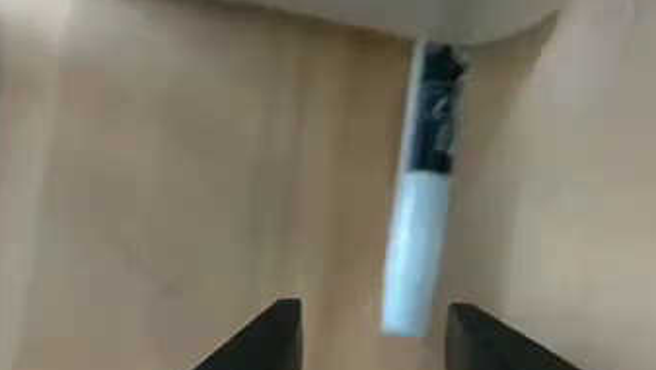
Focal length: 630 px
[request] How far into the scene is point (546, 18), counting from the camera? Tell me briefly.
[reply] The camera is separated from point (546, 18) by 13.1 centimeters.
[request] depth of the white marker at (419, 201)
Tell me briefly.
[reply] In camera coordinates, the white marker at (419, 201) has a depth of 12.1 centimeters.
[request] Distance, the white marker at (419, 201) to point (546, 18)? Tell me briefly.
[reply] Measured in 3D, the distance from the white marker at (419, 201) to point (546, 18) is 4.7 centimeters.
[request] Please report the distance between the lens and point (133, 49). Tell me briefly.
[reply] Measured from the camera, point (133, 49) is 14.3 centimeters away.
